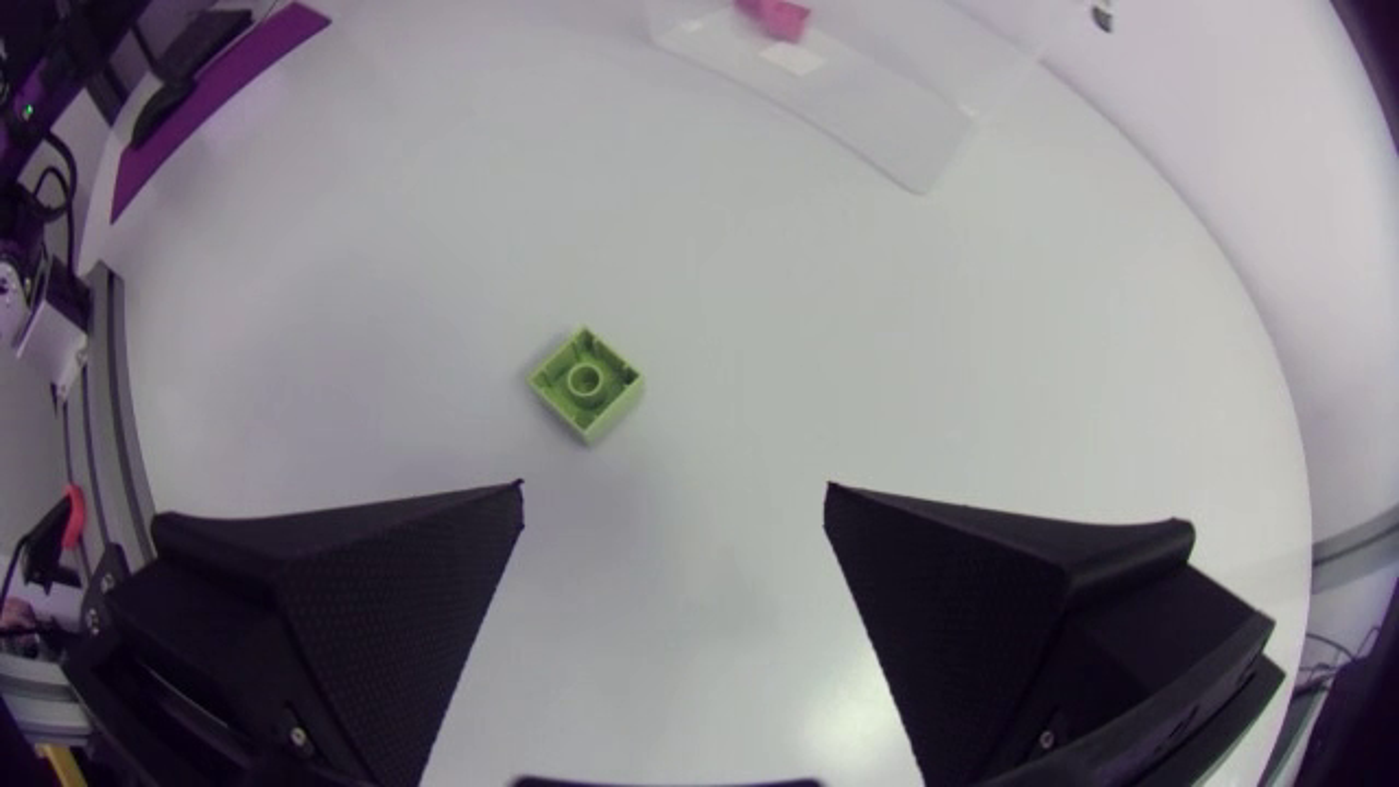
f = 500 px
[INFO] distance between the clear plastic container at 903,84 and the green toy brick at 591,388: 33 cm
